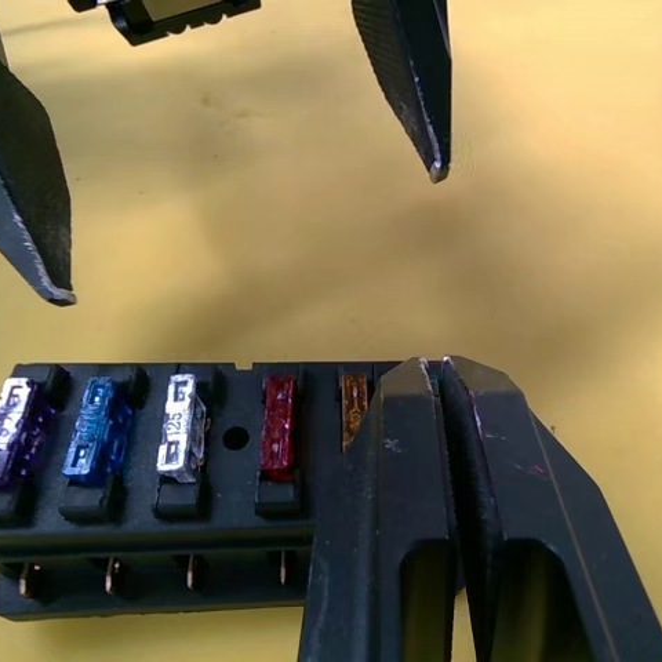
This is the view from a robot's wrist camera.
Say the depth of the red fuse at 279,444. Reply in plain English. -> Looking through the camera, the red fuse at 279,444 is about 10 cm away.
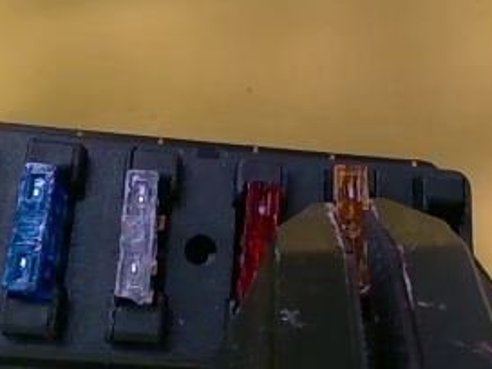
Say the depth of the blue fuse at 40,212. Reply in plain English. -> Looking through the camera, the blue fuse at 40,212 is about 11 cm away.
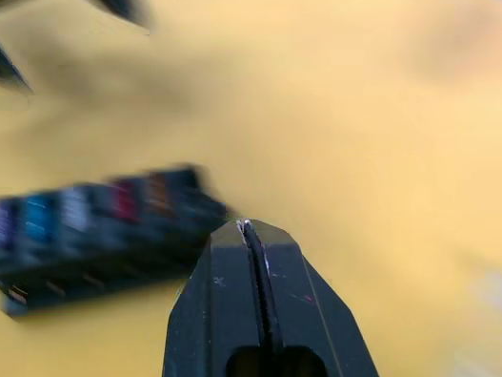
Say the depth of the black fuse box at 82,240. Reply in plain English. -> Looking through the camera, the black fuse box at 82,240 is about 15 cm away.
